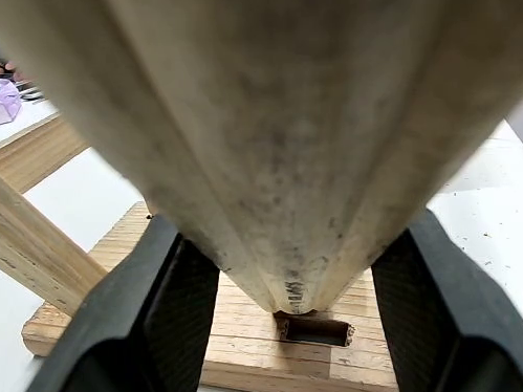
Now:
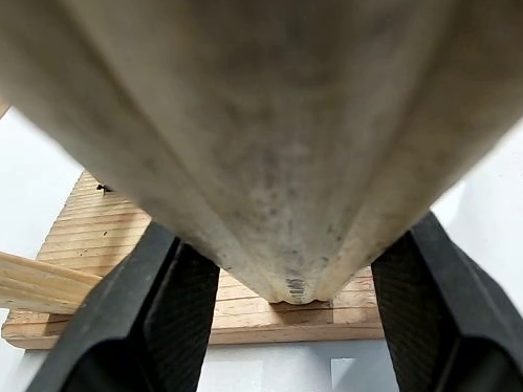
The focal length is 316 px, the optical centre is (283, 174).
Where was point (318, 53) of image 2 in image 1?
moved
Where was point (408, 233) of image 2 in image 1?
on the gripper
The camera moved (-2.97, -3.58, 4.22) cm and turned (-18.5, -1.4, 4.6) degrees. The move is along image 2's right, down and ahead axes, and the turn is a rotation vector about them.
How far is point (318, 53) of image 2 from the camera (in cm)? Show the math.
Match in image 1: it moved, so can't triangulate
Depth: about 3.1 cm
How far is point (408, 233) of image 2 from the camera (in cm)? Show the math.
Match in image 1: it moves with the camera, so can't triangulate
Depth: about 6.8 cm
